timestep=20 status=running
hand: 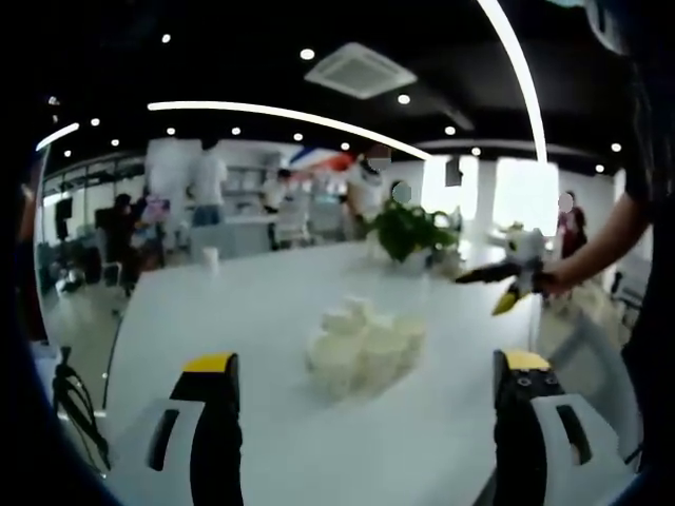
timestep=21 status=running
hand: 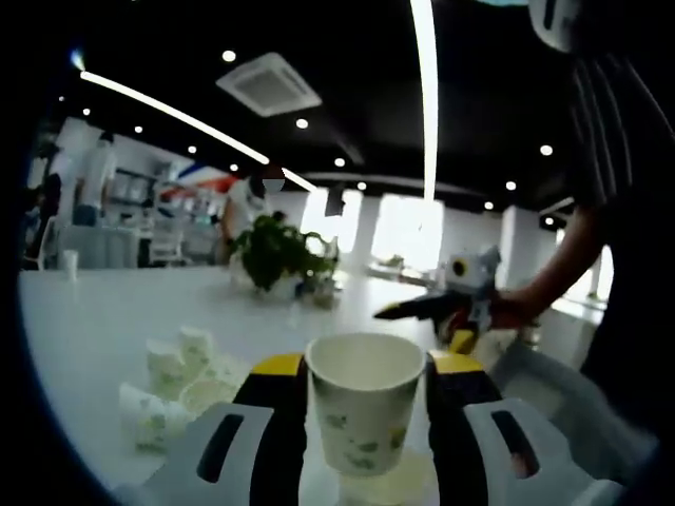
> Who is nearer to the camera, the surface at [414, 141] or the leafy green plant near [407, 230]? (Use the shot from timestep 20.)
the leafy green plant near [407, 230]
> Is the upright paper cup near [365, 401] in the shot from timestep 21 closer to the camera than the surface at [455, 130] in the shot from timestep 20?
yes
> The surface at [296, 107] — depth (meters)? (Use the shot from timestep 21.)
approx. 2.075 metres
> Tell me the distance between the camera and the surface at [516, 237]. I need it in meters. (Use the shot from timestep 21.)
approx. 3.976 metres
